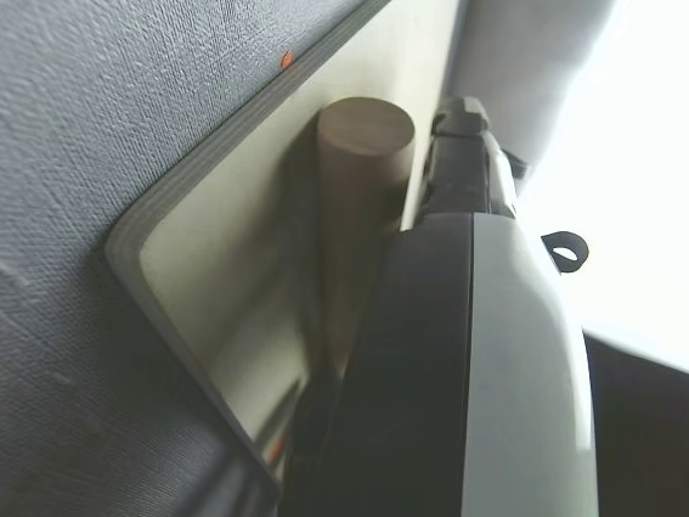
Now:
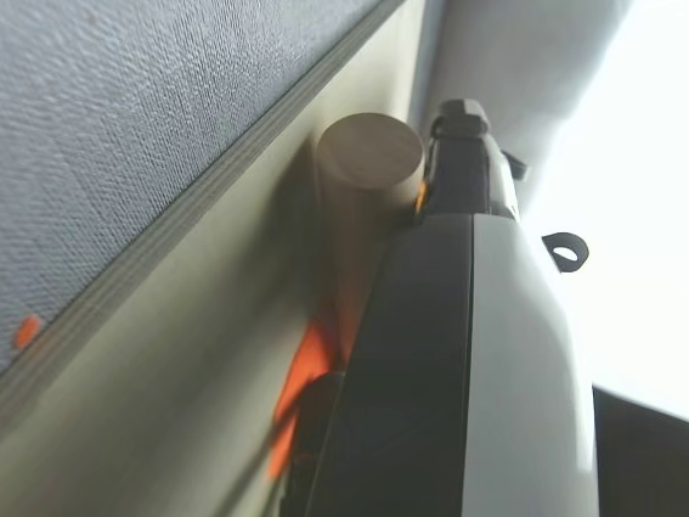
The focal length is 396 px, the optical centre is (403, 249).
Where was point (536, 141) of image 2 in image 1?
[551, 89]
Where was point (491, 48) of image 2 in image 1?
[513, 2]
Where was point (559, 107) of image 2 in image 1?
[571, 56]
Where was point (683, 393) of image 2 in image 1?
[684, 344]
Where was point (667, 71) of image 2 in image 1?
[665, 21]
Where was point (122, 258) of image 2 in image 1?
[319, 43]
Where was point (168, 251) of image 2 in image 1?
[343, 43]
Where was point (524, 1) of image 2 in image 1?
out of view
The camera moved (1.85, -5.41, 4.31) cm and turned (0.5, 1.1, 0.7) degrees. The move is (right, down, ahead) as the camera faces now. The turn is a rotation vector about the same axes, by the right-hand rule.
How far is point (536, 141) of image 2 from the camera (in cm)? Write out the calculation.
In image 1: (551, 89)
Lens distortion: small
With the camera's turn undone = (551, 89) rotated by (-0.5, -1.1, -0.7) degrees = (540, 92)
Disparity in y = 92 - 141 = -49 px
Pixels from centre = 92 - 249 = -157 px
Depth = (focal length * move down - pixels from centre * move ahead) / disparity = (396 * (-5.41) - (-157) * 4.31) / (-49) = (-2142.36 - (-676.67)) / (-49) = -1465.69 / (-49) = 29.9 cm
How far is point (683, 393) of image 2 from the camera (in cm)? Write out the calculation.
In image 1: (684, 344)
Lens distortion: too large to triangulate
Estimated depth ≈ 49.9 cm
